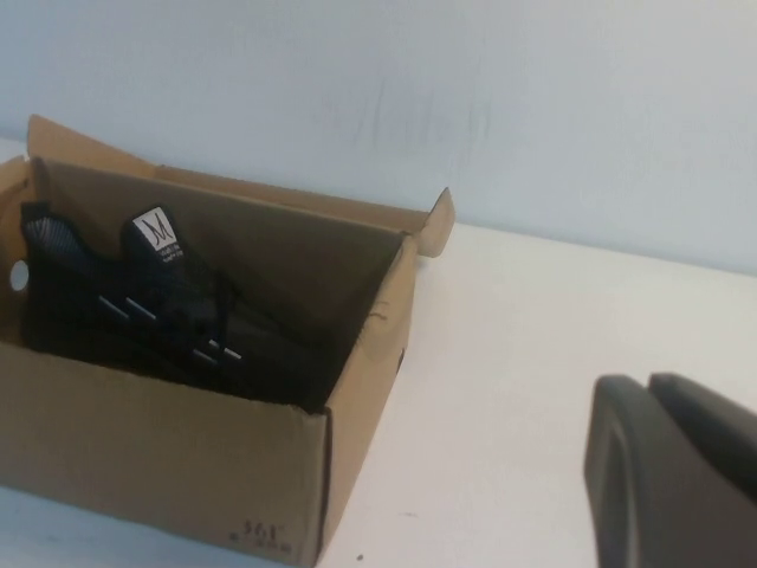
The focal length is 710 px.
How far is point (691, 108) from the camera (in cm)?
69.5
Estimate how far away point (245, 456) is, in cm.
36.6
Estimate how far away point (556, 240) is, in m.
0.802
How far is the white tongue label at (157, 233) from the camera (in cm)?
50.4
